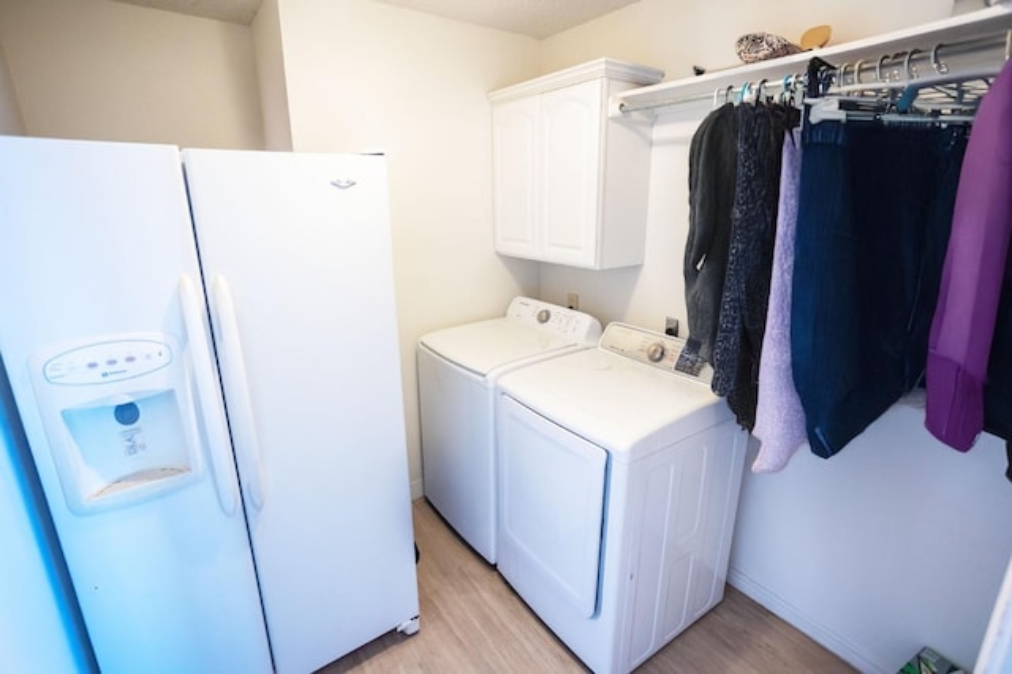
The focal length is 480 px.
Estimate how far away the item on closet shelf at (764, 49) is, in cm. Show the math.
Endpoints: (737, 57), (797, 44)
Actual span ≈ 18.0 cm
Apparent span = √((797 - 737)² + (57 - 44)²) = 61 px
Depth = focal length · actual span / apparent span = 480 · 18.0 / 61 = 141.6 cm
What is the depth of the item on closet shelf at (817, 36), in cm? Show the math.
Endpoints: (799, 40), (832, 34)
Actual span ≈ 10.2 cm
Apparent span = √((832 - 799)² + (40 - 34)²) = 34 px
Depth = focal length · actual span / apparent span = 480 · 10.2 / 34 = 144.0 cm
